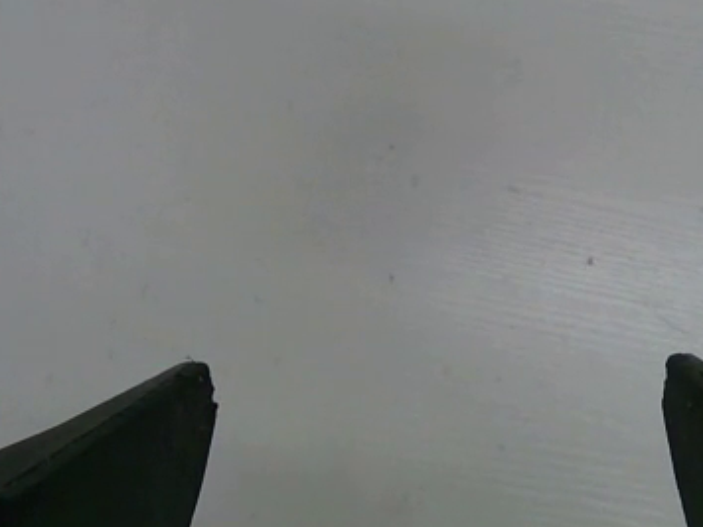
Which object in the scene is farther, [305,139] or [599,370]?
[305,139]

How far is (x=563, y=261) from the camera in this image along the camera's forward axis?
33.5 cm

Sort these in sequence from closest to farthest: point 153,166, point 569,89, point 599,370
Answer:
1. point 599,370
2. point 569,89
3. point 153,166

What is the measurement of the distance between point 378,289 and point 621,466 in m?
0.130

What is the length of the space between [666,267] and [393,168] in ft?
0.422

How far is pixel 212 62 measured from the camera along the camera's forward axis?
37.5 cm

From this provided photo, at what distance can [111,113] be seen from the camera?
1.245 feet

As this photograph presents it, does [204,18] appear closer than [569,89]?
No

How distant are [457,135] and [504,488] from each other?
15.7cm

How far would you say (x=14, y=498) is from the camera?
9.0cm

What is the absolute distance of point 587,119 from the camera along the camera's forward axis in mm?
343

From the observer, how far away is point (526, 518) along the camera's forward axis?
321mm

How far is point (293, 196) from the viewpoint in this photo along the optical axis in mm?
359

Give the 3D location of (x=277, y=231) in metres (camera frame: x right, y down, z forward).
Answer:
(-0.032, -0.014, 0.358)

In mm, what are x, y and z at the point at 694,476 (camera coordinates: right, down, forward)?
(56, 35, 122)

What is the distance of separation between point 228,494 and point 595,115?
232 mm

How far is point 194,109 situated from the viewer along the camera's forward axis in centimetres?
37.3

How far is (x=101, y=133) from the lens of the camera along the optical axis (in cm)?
37.9

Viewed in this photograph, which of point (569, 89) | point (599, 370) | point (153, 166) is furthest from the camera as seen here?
point (153, 166)

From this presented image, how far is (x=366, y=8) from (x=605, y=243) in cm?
15.5

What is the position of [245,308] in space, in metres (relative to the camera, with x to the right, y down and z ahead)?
(-0.046, 0.020, 0.355)

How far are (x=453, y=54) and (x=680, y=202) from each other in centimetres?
12.3
